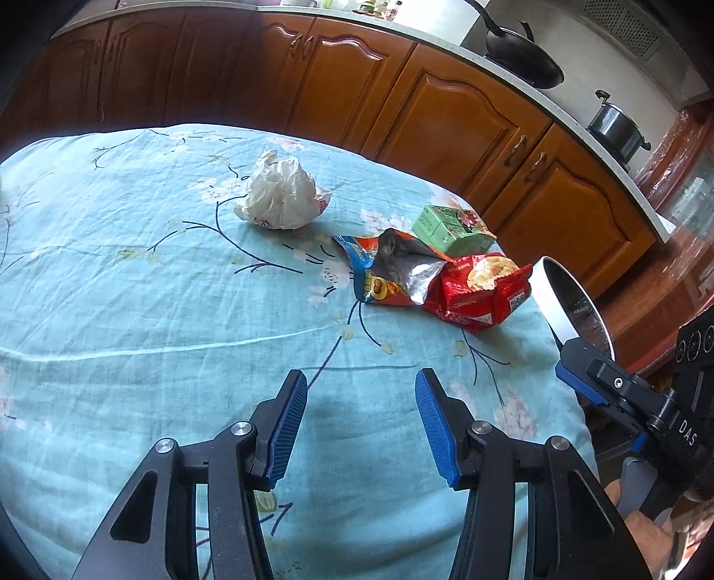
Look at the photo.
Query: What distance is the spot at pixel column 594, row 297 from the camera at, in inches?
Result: 24.4
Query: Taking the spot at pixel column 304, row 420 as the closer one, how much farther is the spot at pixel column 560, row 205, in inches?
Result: 17.9
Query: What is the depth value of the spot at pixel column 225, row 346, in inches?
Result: 5.0
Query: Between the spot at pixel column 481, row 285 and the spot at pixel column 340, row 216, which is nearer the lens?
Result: spot at pixel column 481, row 285
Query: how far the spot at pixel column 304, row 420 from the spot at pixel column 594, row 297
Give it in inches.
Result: 35.2
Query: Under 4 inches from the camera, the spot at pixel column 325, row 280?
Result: no
